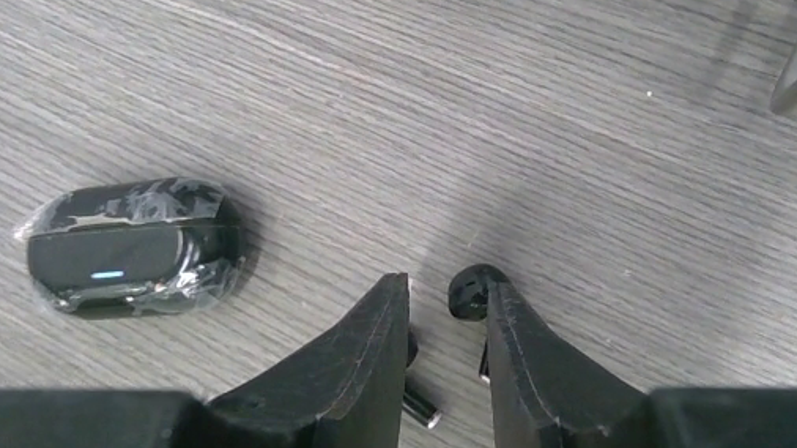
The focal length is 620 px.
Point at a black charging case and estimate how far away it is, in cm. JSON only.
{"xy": [140, 248], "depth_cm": 16.5}
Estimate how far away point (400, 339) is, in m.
0.135
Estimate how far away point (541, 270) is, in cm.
16.8
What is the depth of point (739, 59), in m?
0.162
